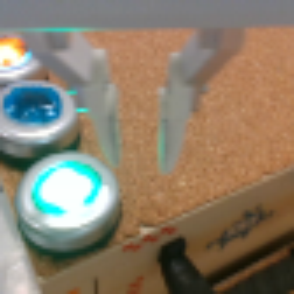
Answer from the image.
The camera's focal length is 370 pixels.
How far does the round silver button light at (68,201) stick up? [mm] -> 39 mm.
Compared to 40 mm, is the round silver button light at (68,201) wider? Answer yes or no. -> Yes.
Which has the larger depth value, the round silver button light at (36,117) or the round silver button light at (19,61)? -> The round silver button light at (19,61).
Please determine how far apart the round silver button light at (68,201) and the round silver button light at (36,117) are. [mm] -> 77 mm.
